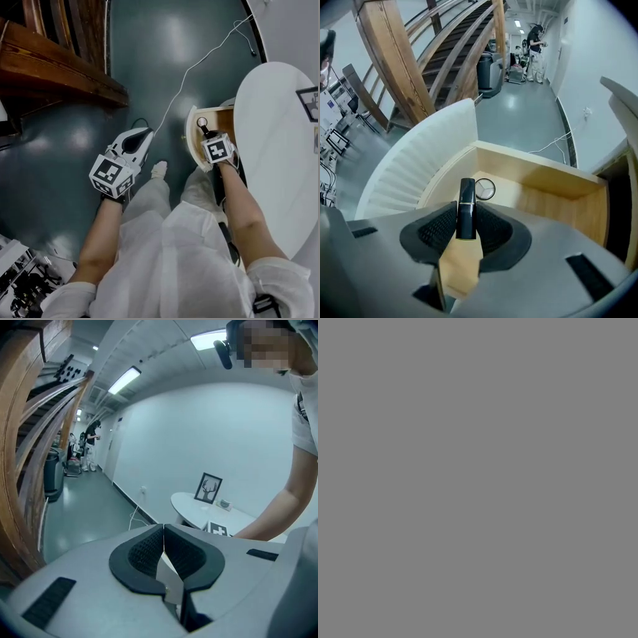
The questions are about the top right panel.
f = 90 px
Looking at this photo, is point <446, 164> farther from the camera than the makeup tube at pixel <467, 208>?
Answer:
yep
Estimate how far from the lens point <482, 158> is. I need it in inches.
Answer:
Its depth is about 8.0 inches.
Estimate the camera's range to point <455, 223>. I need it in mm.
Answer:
105 millimeters from the camera.
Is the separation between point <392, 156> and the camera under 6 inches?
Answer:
yep
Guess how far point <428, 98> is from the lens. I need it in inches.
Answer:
Close to 17.9 inches.
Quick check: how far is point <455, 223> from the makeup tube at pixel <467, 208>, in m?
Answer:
Estimated: 0.027 meters.
